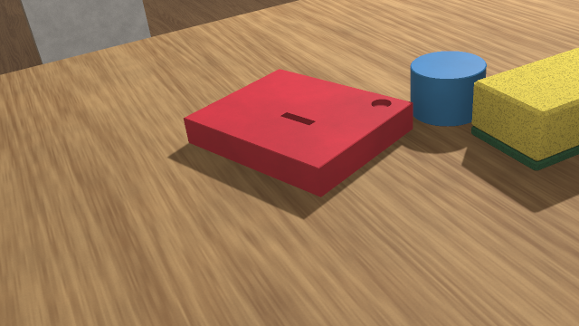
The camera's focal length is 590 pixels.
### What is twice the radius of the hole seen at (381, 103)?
0.5in

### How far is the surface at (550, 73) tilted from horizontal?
0 degrees

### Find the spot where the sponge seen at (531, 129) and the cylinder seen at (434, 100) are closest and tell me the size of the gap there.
0.4in

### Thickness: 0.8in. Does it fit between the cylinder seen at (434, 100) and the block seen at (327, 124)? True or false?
False

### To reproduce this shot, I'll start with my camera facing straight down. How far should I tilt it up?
59 degrees

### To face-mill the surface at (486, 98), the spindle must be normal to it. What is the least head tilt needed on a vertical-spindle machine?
90 degrees

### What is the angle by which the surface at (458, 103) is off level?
90 degrees

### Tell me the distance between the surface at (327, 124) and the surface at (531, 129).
4.8in

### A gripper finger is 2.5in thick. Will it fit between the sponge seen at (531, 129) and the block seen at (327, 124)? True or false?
False

